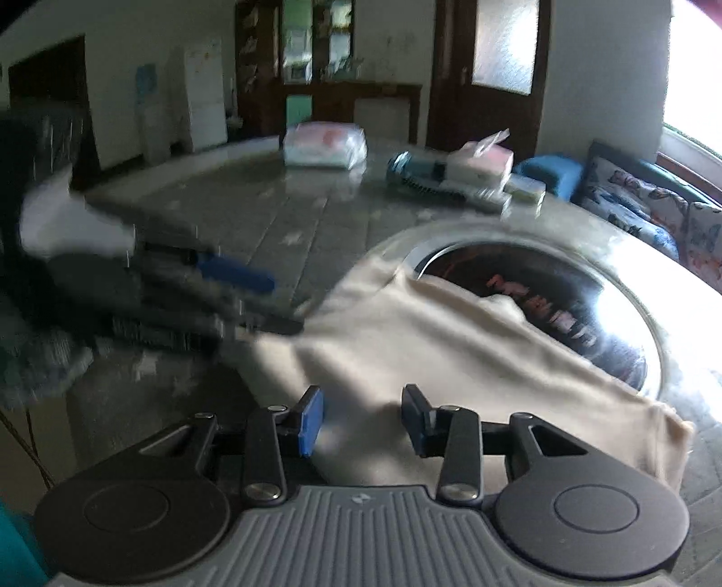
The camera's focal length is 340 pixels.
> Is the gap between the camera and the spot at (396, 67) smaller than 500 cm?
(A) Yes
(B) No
(A)
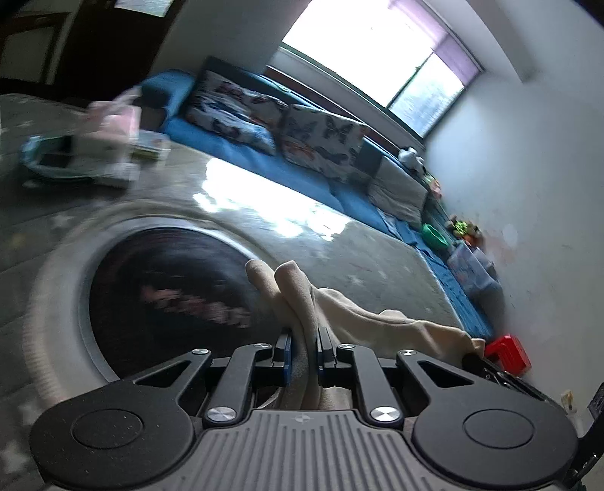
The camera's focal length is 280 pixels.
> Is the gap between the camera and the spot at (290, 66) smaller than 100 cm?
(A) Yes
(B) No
(B)
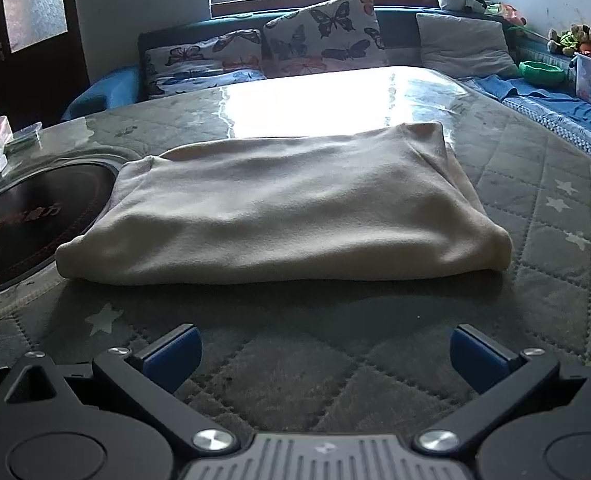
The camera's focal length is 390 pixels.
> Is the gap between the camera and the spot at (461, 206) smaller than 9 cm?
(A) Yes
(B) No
(B)
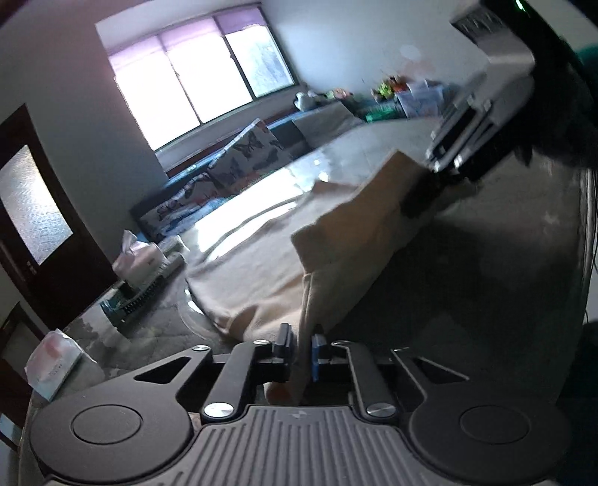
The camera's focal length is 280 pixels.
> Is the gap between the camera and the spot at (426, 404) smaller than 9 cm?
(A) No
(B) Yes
(B)
